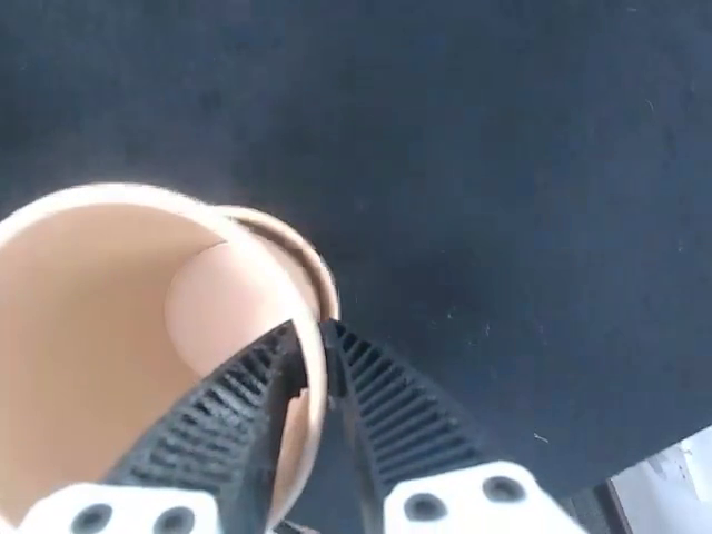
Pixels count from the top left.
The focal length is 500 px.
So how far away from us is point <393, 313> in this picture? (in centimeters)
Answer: It's 26 cm away.
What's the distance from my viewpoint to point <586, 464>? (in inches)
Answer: Depth: 11 in.
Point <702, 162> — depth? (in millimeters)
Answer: Approximately 266 mm.
